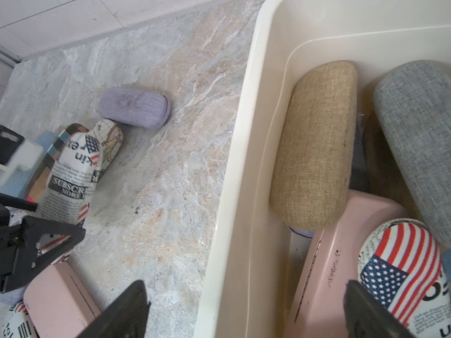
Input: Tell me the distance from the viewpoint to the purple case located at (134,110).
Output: Approx. 42.1 cm.
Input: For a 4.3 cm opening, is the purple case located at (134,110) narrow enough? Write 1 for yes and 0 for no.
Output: 0
